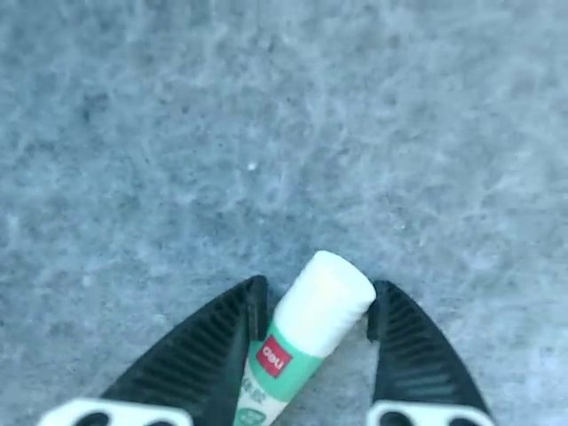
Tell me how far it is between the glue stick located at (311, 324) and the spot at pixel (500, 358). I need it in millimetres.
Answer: 80 millimetres
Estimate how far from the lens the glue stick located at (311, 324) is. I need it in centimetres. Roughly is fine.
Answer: 11 centimetres
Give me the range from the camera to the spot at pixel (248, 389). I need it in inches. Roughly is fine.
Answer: 5 inches
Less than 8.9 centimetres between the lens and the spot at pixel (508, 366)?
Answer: No
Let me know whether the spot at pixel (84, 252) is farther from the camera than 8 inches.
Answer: No
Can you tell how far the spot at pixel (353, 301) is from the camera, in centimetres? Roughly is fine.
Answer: 11 centimetres
